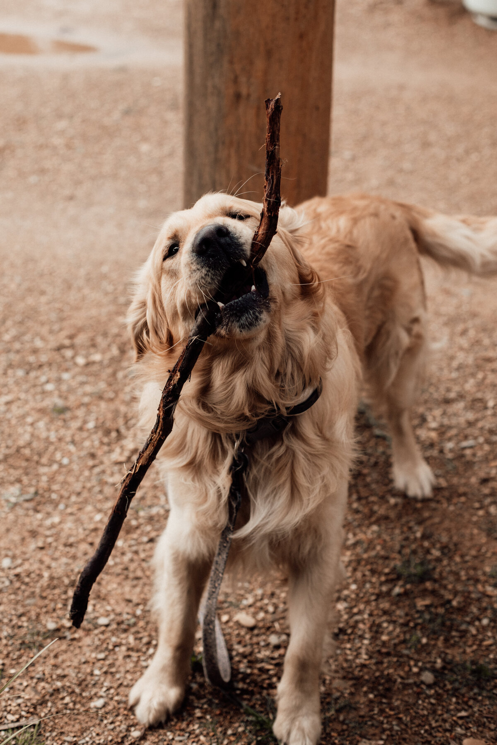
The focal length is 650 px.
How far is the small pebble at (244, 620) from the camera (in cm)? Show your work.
Endpoints: (235, 614), (256, 625)
Actual size ≈ 10.8 cm
Size in pixels = √((256 - 235)² + (625 - 614)²) = 24 px
Depth = focal length × actual size / size in pixels = 650 × 10.8 / 24 = 292.5 cm
